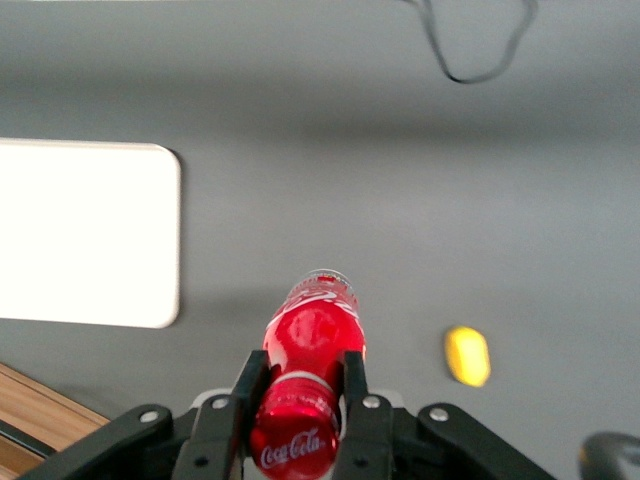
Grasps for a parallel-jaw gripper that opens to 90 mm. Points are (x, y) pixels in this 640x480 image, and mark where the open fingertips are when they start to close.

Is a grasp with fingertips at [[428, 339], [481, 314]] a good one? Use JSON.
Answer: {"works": false, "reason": "slips"}

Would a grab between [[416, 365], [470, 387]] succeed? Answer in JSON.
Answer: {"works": false, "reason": "slips"}

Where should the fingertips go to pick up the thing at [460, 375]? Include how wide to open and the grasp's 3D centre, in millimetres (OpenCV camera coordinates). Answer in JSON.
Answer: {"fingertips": [[441, 354], [487, 351]], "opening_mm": 66, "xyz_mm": [202, 162, 554]}

